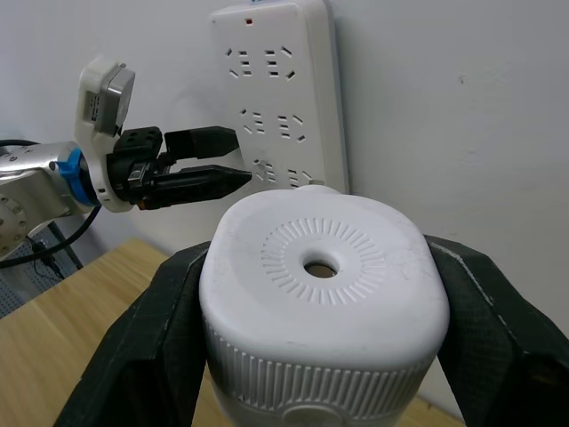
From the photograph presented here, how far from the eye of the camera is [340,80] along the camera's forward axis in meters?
0.225

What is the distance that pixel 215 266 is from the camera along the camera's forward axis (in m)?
0.077

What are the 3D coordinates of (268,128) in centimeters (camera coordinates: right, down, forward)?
(-1.0, -6.0, 25.1)

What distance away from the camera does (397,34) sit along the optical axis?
190mm

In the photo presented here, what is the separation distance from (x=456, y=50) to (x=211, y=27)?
0.508ft

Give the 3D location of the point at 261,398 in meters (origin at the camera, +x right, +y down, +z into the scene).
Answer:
(-0.004, 0.037, 0.068)

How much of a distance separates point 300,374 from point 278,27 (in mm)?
194

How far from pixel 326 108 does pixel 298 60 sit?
33 mm

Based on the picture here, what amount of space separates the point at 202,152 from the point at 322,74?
154 mm

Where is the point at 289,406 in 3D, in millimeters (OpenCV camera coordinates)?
(1, 38, 68)

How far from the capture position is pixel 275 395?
2.65 inches

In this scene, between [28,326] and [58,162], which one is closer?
[58,162]

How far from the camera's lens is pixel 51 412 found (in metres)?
0.389

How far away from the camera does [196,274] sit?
0.081m

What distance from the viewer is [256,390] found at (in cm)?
6.9

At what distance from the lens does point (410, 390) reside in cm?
6.9

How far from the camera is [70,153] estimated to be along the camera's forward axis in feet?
0.900

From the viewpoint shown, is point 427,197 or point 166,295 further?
point 427,197

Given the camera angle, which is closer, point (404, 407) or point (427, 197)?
point (404, 407)

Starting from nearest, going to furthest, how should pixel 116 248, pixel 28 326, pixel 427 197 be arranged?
pixel 427 197 < pixel 28 326 < pixel 116 248

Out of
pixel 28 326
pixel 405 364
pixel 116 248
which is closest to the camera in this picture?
pixel 405 364

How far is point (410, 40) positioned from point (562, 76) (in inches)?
2.88
